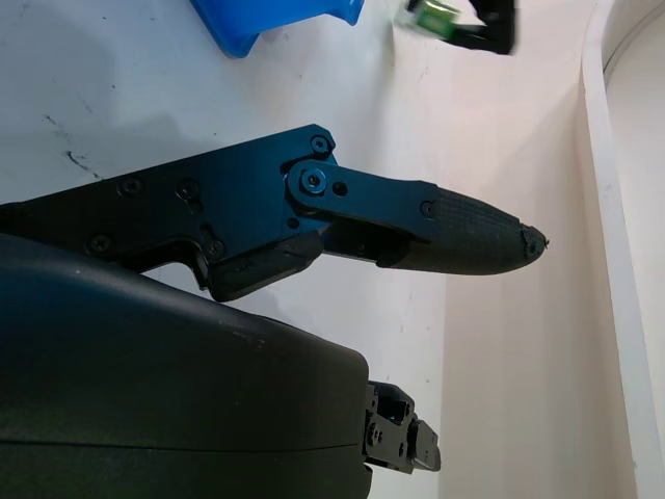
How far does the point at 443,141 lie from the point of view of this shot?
~0.681 m.
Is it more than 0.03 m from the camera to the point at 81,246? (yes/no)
Yes.
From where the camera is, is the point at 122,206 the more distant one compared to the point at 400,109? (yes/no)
No.
